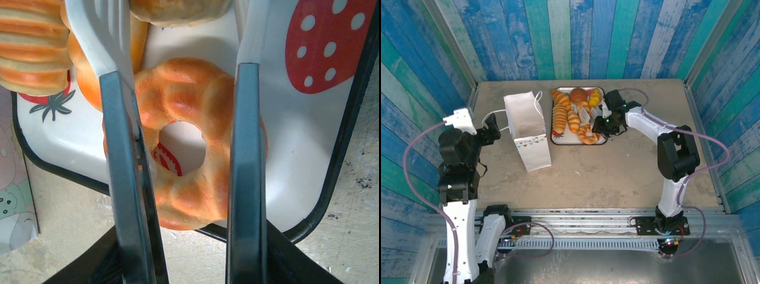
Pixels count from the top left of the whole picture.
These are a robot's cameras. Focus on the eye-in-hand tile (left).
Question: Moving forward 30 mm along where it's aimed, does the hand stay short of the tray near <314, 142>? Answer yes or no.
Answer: yes

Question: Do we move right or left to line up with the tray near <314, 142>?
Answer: right

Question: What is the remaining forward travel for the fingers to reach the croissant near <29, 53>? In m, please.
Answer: approximately 0.104 m

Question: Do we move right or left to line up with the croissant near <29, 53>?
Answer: left

